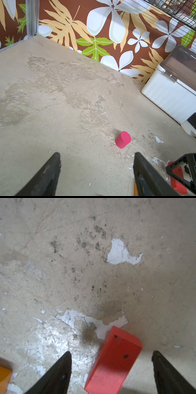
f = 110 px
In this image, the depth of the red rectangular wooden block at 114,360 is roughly 9.6 cm.
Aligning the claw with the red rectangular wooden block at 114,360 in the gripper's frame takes 0.4 cm to the right and 0.4 cm down.
